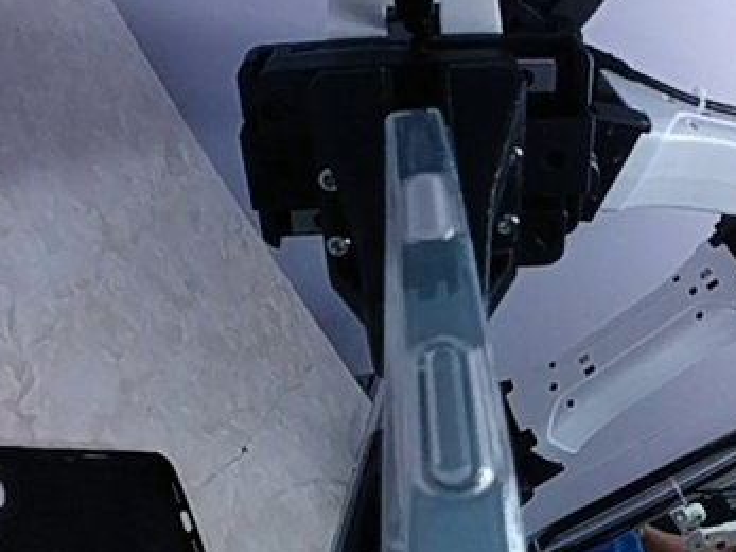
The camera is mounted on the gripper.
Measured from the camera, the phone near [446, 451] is 0.060m away.
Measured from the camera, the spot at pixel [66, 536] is 0.295m away.
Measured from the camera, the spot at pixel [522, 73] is 0.183m away.
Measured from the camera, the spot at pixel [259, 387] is 0.540m away.
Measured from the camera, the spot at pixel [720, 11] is 0.642m away.
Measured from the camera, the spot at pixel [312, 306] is 0.743m away.
